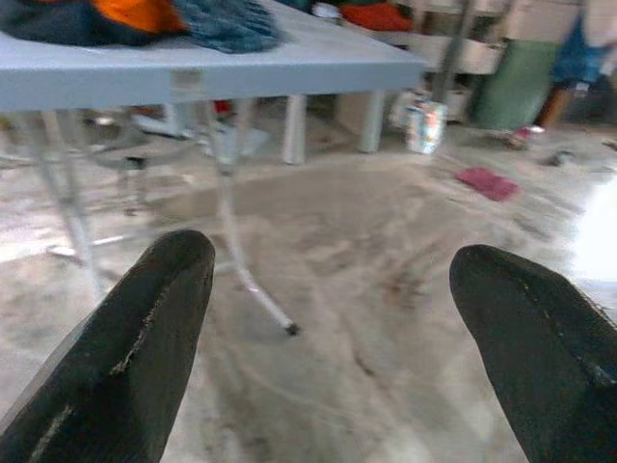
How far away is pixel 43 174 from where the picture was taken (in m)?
0.730

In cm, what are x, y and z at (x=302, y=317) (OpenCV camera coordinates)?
(-3.0, 24.0, 106.4)

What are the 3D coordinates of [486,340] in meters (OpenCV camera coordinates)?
(0.039, 0.025, 0.088)

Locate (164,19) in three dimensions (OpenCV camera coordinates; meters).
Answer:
(-0.189, -0.266, 0.494)

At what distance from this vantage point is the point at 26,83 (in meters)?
0.364

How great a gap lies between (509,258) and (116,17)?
19.61 inches

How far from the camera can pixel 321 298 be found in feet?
3.709

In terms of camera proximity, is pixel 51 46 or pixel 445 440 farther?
pixel 445 440

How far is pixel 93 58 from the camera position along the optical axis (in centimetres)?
40.1

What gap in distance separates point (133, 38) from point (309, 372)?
77.2 cm

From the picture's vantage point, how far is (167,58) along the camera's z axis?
1.419ft

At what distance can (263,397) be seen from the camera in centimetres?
87.9

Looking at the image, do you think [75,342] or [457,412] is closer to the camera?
[75,342]

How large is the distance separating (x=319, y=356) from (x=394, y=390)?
0.640 feet

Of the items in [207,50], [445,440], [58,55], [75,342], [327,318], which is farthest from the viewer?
[327,318]

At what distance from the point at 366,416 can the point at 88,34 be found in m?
0.852

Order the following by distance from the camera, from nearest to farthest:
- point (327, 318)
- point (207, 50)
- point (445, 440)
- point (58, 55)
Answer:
1. point (58, 55)
2. point (207, 50)
3. point (445, 440)
4. point (327, 318)

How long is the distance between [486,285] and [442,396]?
37.82 inches

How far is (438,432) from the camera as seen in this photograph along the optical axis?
85.8 cm

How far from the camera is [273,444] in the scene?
31.90 inches

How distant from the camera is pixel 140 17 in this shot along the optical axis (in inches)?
17.49

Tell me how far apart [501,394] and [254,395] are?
0.885 metres

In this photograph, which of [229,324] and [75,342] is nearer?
[75,342]
